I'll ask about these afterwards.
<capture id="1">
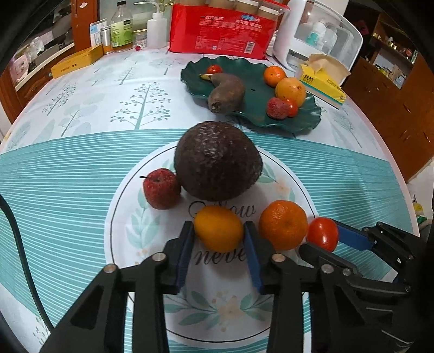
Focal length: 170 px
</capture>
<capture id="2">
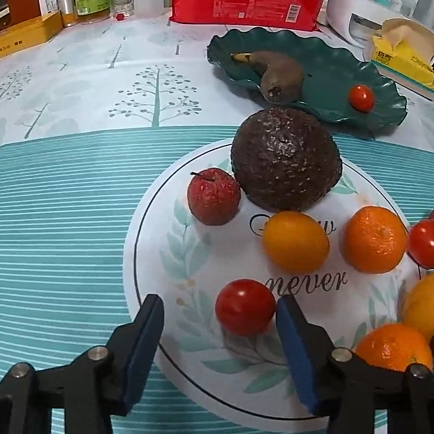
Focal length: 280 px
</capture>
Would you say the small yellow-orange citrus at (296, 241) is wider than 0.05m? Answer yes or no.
No
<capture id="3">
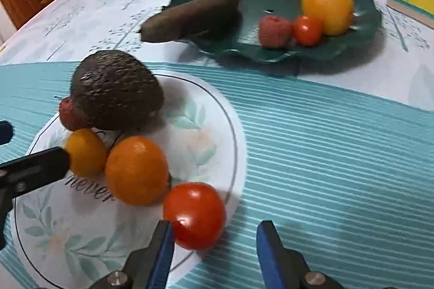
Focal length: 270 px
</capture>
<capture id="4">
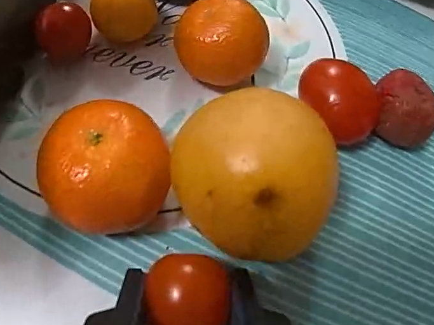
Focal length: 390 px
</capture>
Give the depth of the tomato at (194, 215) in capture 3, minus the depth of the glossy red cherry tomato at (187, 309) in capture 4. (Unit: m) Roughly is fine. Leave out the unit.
0.02
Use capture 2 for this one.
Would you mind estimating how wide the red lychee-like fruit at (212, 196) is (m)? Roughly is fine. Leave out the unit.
0.03
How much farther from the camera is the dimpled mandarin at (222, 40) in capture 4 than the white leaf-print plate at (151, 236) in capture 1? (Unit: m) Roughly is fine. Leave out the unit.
0.02
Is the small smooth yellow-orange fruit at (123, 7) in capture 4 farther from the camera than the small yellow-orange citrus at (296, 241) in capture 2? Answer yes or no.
Yes
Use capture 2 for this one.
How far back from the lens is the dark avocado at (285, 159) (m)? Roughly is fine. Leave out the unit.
0.13
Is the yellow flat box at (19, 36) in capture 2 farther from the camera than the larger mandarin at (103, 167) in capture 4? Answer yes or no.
Yes
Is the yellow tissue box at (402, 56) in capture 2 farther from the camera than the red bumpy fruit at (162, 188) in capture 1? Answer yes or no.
Yes
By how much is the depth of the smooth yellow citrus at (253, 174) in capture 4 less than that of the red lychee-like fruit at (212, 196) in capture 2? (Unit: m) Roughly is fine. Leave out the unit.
0.05
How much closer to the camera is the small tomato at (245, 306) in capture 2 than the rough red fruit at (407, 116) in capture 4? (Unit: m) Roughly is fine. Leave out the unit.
0.02
